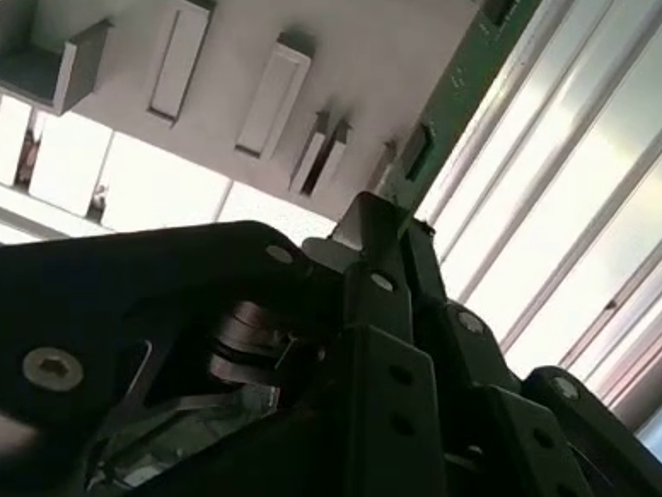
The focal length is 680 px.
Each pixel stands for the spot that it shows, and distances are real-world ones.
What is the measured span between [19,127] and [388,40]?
18.8cm

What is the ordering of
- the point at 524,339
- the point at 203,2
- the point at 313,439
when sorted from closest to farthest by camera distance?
1. the point at 313,439
2. the point at 203,2
3. the point at 524,339

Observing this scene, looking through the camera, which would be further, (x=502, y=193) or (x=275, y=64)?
(x=502, y=193)

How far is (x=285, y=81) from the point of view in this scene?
30.6 cm

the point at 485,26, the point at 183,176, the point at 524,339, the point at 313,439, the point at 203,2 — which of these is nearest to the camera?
the point at 313,439

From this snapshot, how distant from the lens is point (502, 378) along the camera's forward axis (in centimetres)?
11.4

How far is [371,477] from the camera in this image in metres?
0.070

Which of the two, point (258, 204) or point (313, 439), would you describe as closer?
point (313, 439)

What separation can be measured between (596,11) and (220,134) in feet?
0.589

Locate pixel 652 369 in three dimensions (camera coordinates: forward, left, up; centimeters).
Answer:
(39.3, -19.1, -7.2)

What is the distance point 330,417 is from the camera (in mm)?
86

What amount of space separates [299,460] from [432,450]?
0.053 feet

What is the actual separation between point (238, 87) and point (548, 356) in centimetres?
23.2

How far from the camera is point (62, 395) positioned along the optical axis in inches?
2.72

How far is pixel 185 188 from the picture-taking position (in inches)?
13.89

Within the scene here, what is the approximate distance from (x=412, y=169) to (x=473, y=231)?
20.3cm

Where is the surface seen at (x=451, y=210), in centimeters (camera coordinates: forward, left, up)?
(35.2, -6.3, 1.9)

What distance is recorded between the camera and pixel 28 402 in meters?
0.067

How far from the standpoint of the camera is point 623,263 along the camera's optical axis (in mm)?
360

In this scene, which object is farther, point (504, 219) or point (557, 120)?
point (504, 219)

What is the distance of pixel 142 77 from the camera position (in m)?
0.317

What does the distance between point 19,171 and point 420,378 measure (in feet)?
1.059

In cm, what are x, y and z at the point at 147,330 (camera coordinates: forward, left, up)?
(9.2, 2.5, -1.1)
